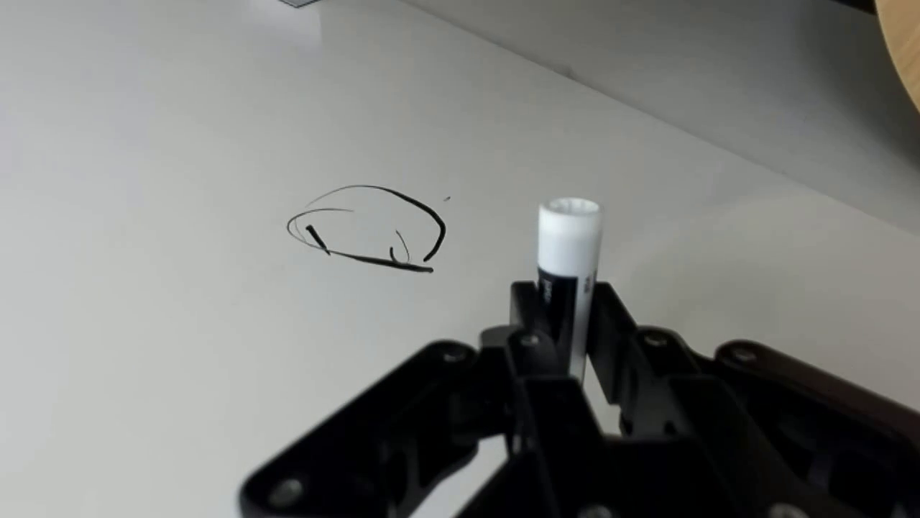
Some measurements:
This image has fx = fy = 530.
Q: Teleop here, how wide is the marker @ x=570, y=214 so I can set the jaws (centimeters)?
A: 1.6
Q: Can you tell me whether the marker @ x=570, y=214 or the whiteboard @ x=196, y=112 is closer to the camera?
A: marker
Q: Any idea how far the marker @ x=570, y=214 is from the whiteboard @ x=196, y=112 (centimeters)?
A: 35.9
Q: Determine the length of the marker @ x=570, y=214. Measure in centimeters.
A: 4.3
